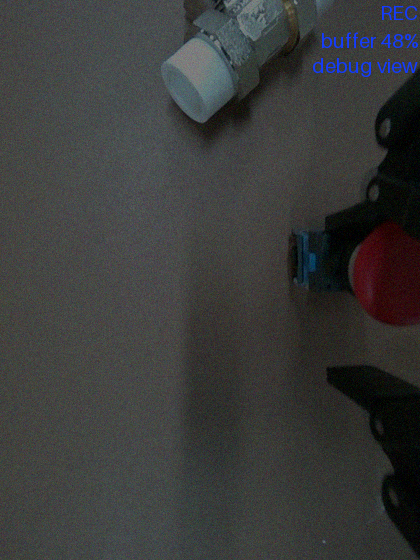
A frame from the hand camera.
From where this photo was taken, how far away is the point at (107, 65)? 18.8 centimetres.
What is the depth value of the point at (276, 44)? 16.4 centimetres.
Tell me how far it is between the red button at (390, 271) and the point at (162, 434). 14.4 centimetres.
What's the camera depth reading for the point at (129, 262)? 18.8 centimetres.
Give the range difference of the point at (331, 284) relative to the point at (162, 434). -2.9 centimetres.
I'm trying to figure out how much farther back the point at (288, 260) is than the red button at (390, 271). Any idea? 7.0 centimetres.
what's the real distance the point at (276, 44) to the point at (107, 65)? 9.3 centimetres.
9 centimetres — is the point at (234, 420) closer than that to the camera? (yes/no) No.
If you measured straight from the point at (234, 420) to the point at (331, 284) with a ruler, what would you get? 9.6 centimetres.
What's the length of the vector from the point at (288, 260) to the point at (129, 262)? 9.1 centimetres.
